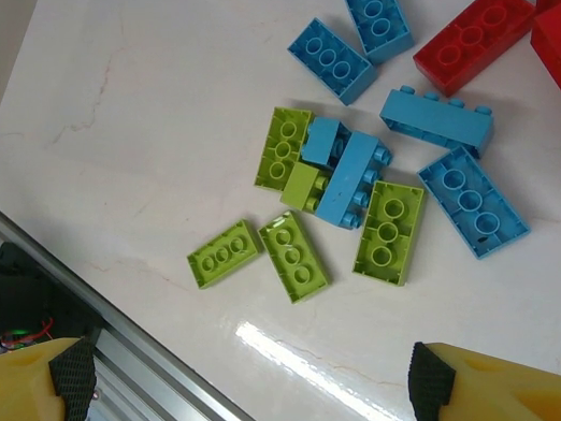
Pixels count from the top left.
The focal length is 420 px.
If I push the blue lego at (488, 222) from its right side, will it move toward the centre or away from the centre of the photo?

toward the centre

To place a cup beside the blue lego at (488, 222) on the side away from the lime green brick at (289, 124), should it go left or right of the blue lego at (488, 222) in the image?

right

